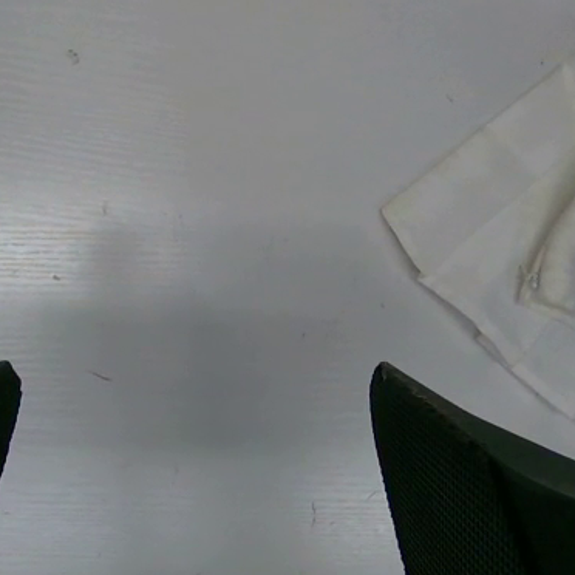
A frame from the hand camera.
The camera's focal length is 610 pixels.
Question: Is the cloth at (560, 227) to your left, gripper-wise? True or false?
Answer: false

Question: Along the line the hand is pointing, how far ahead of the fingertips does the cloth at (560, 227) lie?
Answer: 18.8 cm

